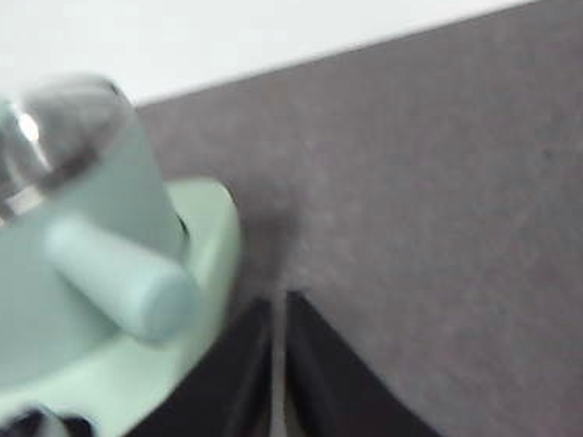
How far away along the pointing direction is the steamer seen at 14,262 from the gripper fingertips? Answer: approximately 16.5 centimetres
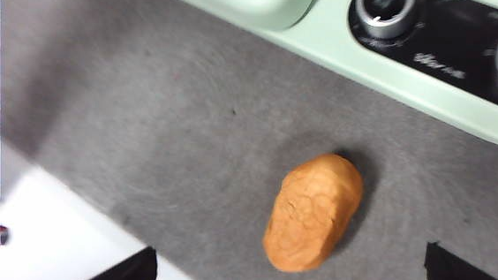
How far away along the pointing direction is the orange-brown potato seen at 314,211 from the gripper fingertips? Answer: approximately 13.2 centimetres
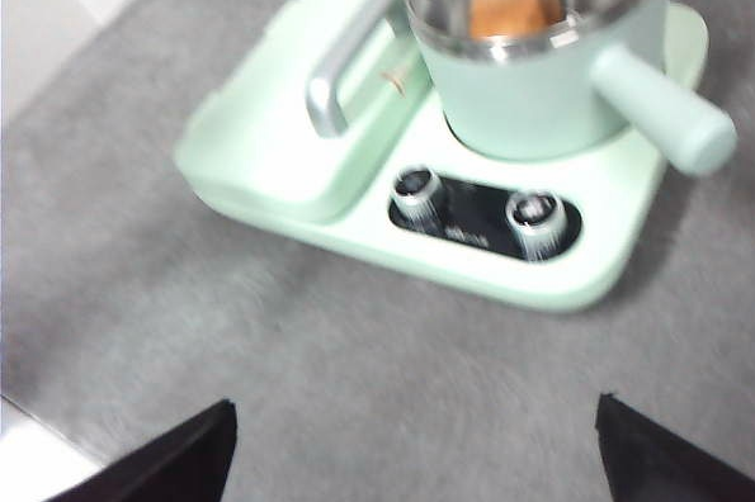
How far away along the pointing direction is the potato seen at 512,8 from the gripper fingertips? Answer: approximately 27.0 centimetres
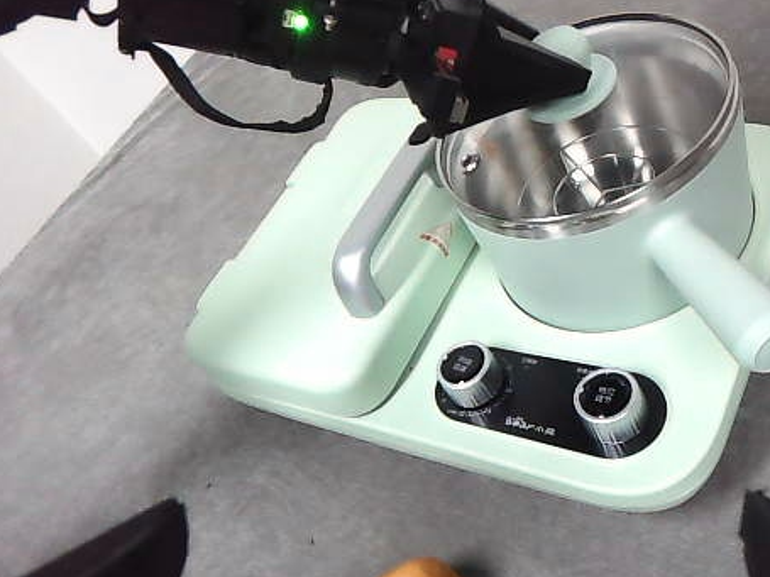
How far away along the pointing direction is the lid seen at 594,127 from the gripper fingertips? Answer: approximately 30.6 centimetres
